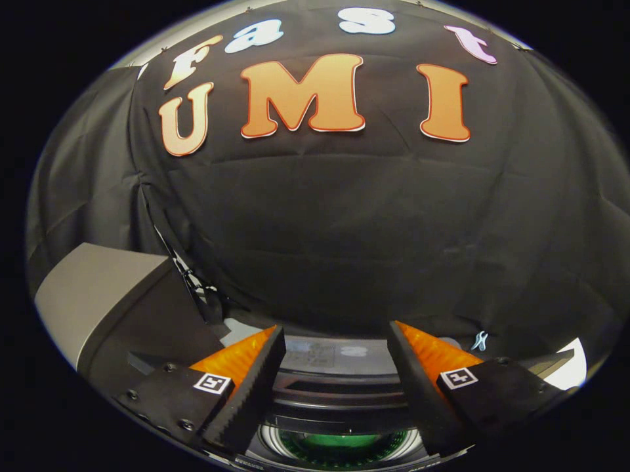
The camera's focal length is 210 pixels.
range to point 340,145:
57.1 centimeters
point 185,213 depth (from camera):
90.9 centimeters
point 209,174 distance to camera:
72.2 centimeters
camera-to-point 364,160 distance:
57.7 centimeters
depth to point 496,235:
57.1 centimeters
